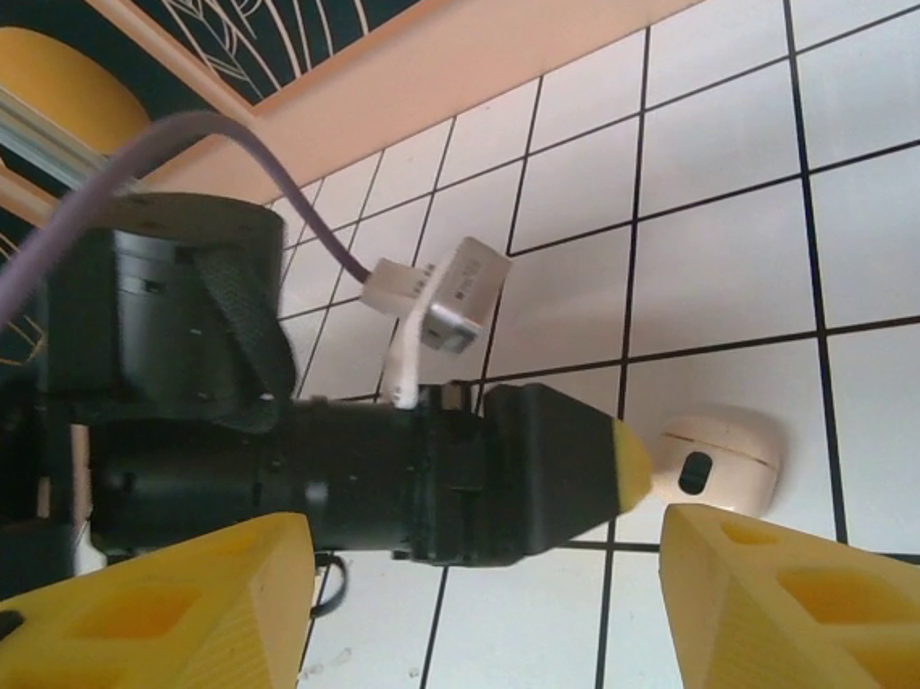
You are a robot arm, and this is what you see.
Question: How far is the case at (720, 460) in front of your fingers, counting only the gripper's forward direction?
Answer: 14.5 centimeters.

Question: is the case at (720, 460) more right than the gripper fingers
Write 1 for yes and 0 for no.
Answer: 1

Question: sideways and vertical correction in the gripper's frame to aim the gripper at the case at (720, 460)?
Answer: Right 10.4 centimeters and down 10.6 centimeters.

